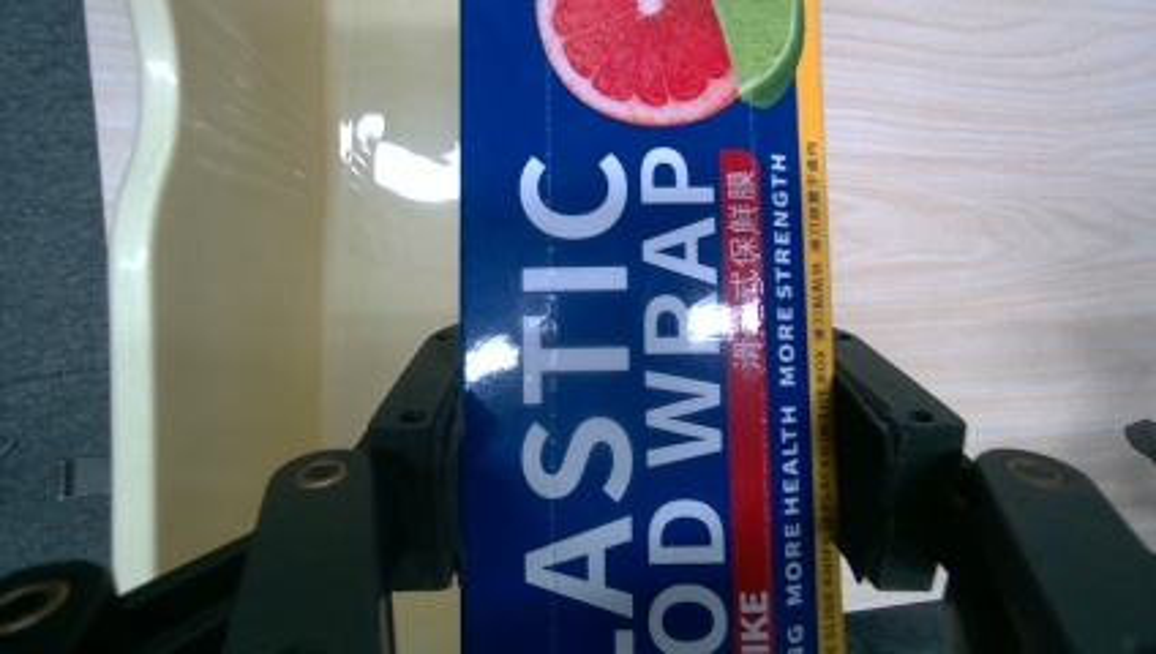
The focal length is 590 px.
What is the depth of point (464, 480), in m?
0.080
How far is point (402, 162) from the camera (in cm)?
30.2
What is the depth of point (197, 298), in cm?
17.4
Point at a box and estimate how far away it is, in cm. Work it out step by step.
Pixel: (647, 483)
Edges: (464, 328), (830, 325)
Size in the image = sqrt((830 - 464)^2 + (328 - 325)^2) = 366 px
Actual size: about 5.1 cm
Depth = focal length * actual size / size in the image = 590 * 5.1 / 366 = 8.2 cm
